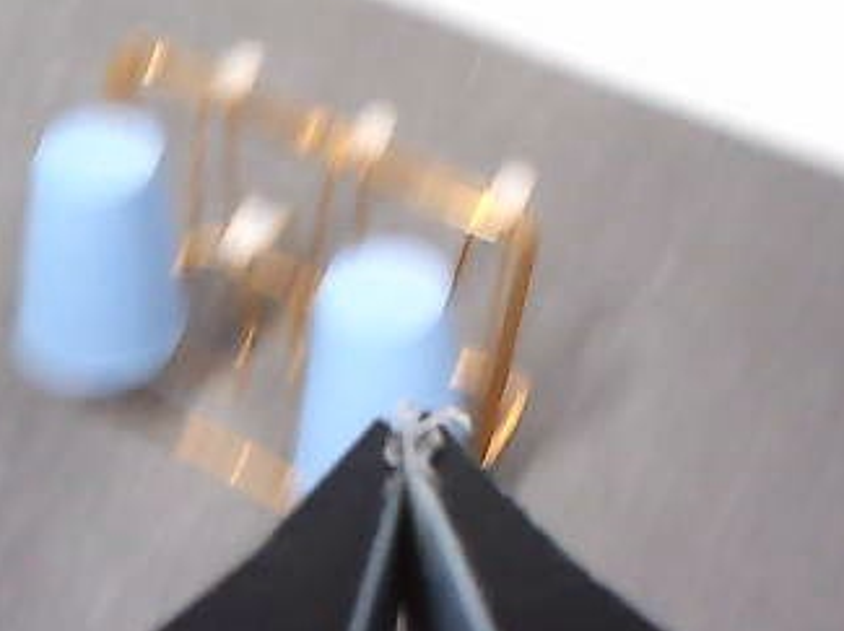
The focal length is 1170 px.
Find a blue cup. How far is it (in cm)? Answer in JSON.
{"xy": [99, 312], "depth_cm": 54.1}
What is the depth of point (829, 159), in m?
0.85
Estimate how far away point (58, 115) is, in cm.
78.6
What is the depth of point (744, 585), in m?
0.58
